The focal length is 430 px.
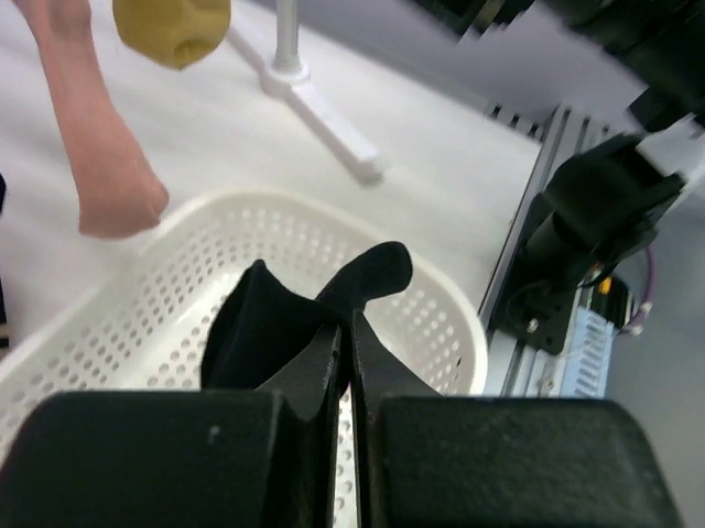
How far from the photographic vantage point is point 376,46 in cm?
67.4

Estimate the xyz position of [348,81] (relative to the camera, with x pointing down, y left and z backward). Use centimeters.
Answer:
(-24.1, 0.6, -56.4)

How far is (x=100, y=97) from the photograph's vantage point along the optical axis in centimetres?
20.9

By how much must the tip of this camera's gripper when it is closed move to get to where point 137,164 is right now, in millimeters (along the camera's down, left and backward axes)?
(-72, 110, -75)

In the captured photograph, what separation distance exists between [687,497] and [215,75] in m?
0.630

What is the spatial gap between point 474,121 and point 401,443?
23.60 inches

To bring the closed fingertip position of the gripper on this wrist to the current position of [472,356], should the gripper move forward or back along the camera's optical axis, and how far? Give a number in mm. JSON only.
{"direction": "forward", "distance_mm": 136}

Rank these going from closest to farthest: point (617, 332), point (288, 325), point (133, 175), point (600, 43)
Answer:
point (288, 325) → point (600, 43) → point (133, 175) → point (617, 332)

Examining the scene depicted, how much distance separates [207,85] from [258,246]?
0.854 ft

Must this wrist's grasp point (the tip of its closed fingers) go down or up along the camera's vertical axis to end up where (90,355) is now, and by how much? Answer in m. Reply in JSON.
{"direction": "down", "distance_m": 0.039}

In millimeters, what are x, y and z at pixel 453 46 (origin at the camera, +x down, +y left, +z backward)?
(-328, -149, -641)

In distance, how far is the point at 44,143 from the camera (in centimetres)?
41.4

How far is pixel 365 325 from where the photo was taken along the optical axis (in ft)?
0.409

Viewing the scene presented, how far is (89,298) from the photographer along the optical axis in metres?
0.254

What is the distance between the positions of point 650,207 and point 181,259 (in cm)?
34.5

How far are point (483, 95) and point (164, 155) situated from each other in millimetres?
474

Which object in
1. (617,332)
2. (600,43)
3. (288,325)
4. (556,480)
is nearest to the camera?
(556,480)

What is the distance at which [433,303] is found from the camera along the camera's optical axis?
0.320 meters

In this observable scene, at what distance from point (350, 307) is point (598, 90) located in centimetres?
63.3

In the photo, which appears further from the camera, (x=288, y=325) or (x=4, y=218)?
(x=4, y=218)

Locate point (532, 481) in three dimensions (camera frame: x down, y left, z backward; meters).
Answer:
(0.015, -0.013, -0.030)

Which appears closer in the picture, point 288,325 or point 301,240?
point 288,325

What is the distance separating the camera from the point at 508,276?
0.426 m

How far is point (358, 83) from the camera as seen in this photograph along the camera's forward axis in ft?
1.857

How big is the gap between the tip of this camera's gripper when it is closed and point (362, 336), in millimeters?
37

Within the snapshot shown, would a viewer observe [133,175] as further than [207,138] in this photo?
No

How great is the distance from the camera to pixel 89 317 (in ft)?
0.848
